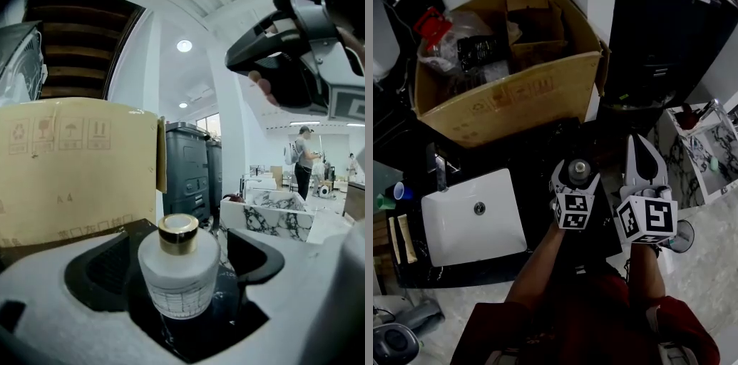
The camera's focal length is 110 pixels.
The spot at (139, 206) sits 30.2 centimeters from the camera.
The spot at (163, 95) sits 448.4 centimeters from the camera.
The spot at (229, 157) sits 103.0 centimeters from the camera.
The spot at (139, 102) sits 48.3 centimeters from the camera.
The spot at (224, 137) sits 103.1 centimeters from the camera.
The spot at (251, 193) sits 81.3 centimeters from the camera.
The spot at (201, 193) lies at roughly 96.8 centimeters from the camera.
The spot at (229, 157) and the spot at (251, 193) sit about 41.7 centimeters from each other.
